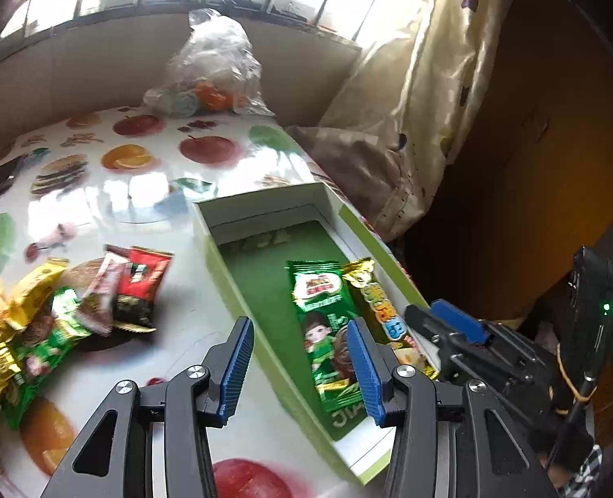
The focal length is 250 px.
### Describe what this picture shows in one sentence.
A gripper with blue-padded fingers is over a table with a fruit-patterned cover, where some colourful snack packets lie on the left and two more sit in an open green and white box.

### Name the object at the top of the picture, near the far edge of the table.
A clear plastic bag

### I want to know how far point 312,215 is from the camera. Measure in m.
0.283 meters

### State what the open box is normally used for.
It is used for holding or storing things.

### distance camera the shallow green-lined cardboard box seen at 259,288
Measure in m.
0.204 meters

